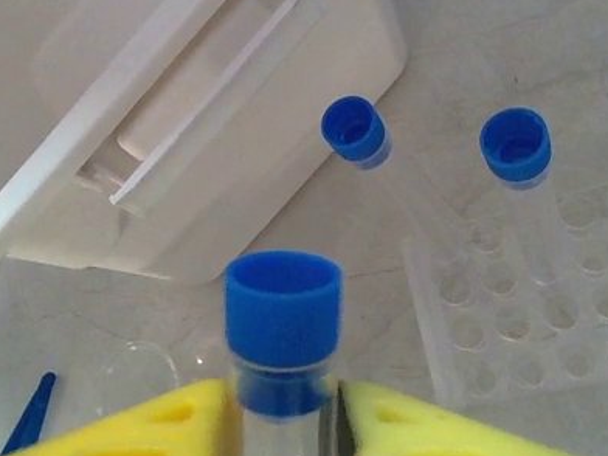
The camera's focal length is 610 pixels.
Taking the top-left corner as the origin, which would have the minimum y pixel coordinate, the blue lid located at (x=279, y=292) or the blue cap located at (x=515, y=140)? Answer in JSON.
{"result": "the blue cap"}
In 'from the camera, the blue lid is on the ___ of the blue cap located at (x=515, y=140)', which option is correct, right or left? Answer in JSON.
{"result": "left"}
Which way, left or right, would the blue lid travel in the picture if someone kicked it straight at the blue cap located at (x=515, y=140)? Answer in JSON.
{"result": "right"}
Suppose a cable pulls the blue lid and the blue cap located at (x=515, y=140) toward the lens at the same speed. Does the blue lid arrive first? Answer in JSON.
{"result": "yes"}
